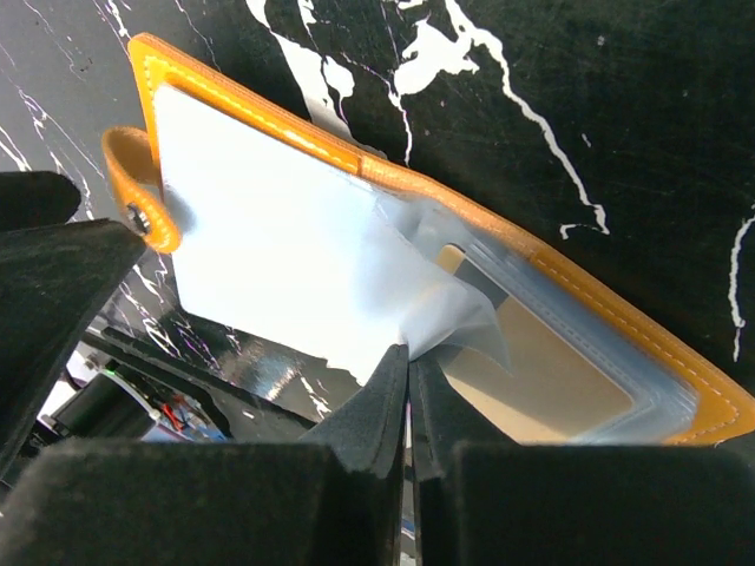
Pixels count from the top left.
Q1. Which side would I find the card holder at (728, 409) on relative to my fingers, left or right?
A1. right

